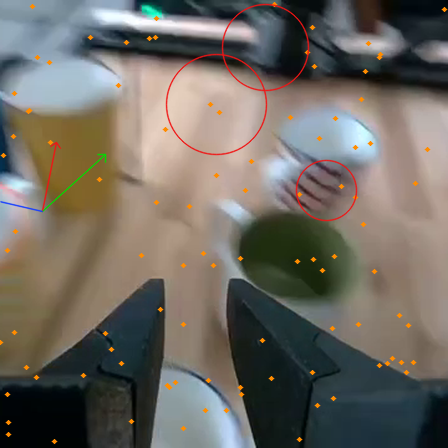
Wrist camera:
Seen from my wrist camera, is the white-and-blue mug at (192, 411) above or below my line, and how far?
Down by 10.7 centimeters.
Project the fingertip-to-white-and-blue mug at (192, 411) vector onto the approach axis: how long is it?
Approx. 6.9 centimeters.
